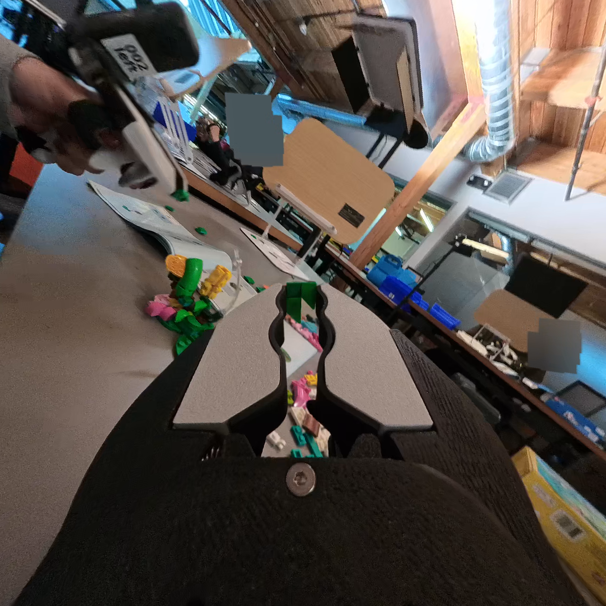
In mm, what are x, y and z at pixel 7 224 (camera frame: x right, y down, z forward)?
(-1284, -342, 1105)

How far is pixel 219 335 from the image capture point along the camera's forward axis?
0.091m

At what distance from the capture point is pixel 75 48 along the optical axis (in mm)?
207

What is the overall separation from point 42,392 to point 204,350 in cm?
11.2

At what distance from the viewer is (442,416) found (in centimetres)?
6.5

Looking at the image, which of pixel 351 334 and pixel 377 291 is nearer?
pixel 351 334

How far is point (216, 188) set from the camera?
773 mm

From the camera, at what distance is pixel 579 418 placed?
134.4 cm

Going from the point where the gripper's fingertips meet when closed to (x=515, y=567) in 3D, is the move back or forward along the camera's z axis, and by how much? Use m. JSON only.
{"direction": "back", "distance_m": 0.105}

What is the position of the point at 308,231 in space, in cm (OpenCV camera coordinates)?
(6.0, -73.8, 262.5)

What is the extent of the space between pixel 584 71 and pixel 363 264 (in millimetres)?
2475

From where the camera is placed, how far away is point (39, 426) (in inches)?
4.63

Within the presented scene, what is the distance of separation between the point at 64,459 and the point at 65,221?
9.64 inches

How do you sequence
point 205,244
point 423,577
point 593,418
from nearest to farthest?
point 423,577
point 205,244
point 593,418

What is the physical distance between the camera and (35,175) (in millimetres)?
1338

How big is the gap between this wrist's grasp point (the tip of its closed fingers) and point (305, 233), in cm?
263.8

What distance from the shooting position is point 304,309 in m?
0.527

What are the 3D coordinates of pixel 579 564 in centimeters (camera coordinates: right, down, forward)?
(37.2, 35.2, 34.2)

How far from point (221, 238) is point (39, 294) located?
1.331ft

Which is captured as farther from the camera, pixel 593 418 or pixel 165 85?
pixel 593 418

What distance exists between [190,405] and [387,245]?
16.910ft

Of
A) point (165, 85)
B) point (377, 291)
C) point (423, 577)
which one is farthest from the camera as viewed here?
point (377, 291)

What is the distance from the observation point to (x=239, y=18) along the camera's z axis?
182.43 inches

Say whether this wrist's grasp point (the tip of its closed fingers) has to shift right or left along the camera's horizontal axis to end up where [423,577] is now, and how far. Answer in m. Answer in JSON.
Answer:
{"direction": "right", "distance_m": 0.019}

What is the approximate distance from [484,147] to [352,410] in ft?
12.666

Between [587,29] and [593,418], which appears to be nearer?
[587,29]

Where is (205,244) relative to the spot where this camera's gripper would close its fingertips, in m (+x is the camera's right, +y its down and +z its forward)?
(-0.168, -0.093, 0.296)
